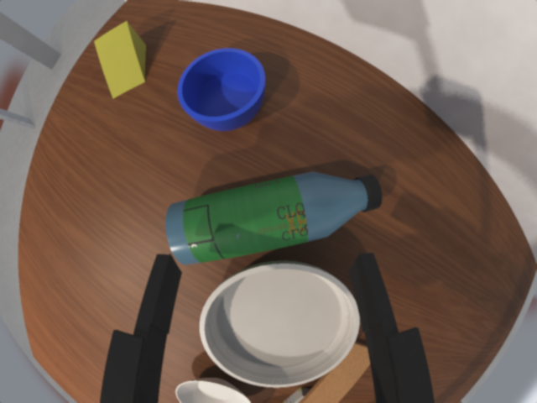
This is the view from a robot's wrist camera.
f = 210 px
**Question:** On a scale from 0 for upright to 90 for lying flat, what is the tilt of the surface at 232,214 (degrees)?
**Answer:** 73

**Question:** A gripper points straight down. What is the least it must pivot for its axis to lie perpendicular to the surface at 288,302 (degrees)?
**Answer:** 0

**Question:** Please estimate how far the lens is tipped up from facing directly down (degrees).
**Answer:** 0

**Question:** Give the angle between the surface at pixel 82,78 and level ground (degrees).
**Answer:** 0

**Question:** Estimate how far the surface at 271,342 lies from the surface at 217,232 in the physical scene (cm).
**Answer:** 14.0

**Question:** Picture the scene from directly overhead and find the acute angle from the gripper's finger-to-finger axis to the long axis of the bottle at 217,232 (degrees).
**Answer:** 12

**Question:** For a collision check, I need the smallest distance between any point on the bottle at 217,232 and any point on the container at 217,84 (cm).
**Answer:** 5.4

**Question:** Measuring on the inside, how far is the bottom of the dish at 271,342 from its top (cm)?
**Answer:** 2.5

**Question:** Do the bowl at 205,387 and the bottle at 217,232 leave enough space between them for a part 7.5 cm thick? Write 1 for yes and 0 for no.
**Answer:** 1

